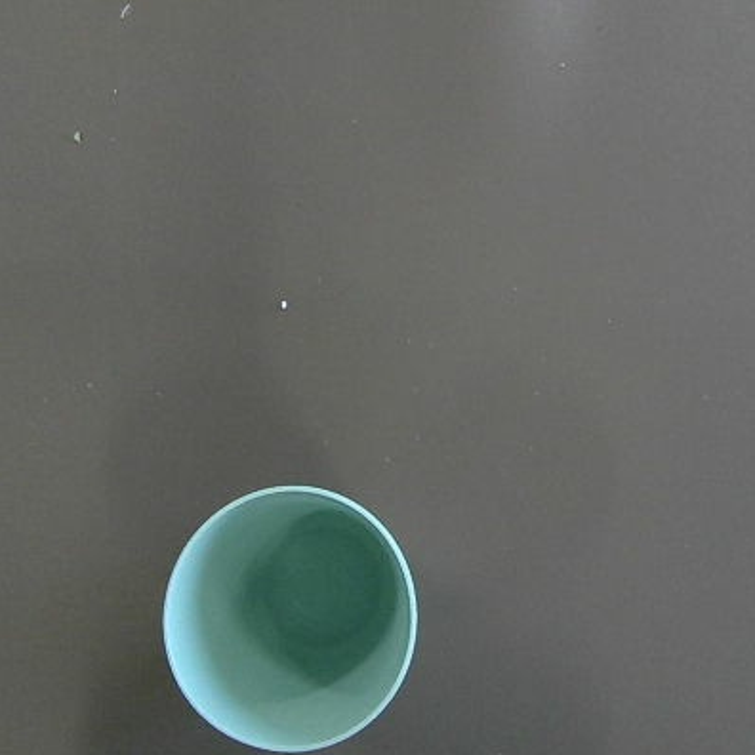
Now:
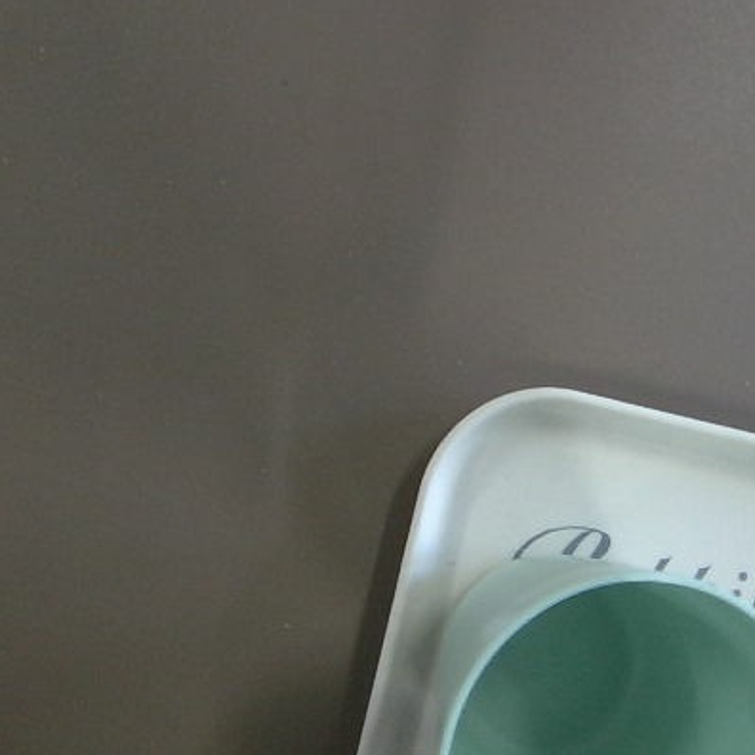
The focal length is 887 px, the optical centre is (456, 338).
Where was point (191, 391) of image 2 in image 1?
[744, 536]
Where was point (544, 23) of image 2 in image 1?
out of view
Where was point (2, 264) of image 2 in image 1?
[609, 463]
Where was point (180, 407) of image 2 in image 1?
[739, 547]
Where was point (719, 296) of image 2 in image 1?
out of view
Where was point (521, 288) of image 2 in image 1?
out of view
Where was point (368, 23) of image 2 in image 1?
out of view
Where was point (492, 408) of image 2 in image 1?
out of view
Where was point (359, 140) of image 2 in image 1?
out of view
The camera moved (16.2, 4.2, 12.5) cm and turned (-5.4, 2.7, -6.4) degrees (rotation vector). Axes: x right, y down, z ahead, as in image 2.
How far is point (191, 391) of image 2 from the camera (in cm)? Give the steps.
In image 1: (744, 536)
Lens distortion: small
With the camera's turn undone = (744, 536) rotated by (5.4, -2.7, 6.4) degrees = (675, 475)
Parallax in x = 675 - 191 = 484 px
Pixels from centre = 675 - 456 = 219 px
Depth = (focal length × move right - pixels from centre × move ahead) / parallax = (887 × 16.2 - 219 × 12.5) / 484 = (14369.4 - 2737.5) / 484 = 11631.9 / 484 = 24.0 cm
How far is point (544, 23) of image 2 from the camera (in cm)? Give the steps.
In image 1: out of view, so can't triangulate
Depth by eye ≈ 25.3 cm
